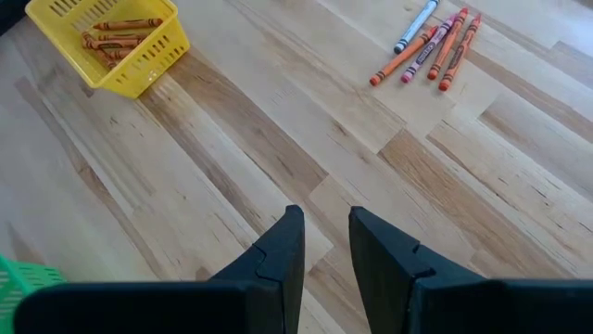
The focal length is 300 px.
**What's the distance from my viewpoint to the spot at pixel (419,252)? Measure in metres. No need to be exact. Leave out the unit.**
0.07

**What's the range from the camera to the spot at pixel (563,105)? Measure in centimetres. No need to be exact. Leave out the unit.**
27

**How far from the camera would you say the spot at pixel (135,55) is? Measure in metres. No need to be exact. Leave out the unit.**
0.29

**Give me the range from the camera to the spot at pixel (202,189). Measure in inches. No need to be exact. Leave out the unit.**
12

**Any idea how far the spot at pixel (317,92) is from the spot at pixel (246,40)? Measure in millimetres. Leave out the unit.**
108

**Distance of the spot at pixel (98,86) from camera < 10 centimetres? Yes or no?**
No.

